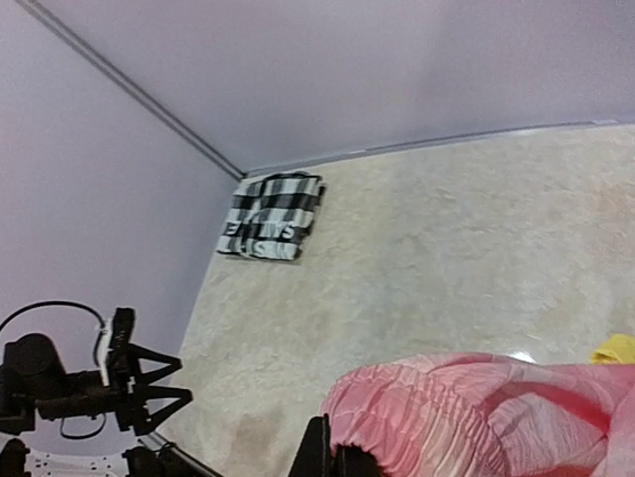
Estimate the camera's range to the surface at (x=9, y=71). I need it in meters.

Maybe 0.586 m.

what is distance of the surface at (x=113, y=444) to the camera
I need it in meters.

I'd say 0.775 m.

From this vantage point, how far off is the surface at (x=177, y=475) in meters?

About 0.649 m from the camera.

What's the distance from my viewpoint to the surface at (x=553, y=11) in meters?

About 0.401 m.

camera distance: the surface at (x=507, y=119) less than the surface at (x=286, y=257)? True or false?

True.

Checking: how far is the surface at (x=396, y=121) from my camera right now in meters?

0.724 m, roughly.

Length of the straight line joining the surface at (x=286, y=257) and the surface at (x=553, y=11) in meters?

Roughly 0.634 m.

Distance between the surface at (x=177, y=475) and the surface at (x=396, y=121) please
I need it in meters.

They're about 0.830 m apart.

